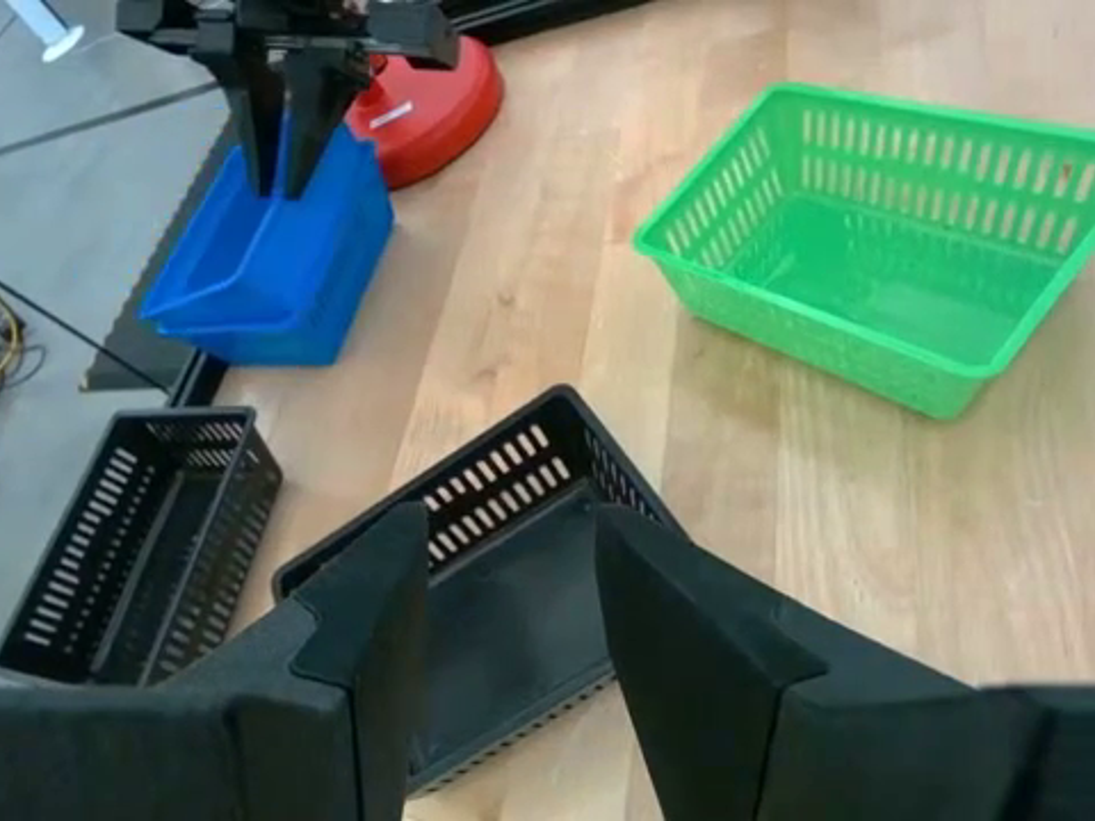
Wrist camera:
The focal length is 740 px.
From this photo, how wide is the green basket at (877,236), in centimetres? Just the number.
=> 15.2
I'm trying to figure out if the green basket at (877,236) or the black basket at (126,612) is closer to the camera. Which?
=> green basket
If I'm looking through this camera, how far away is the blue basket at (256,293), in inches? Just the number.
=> 15.7
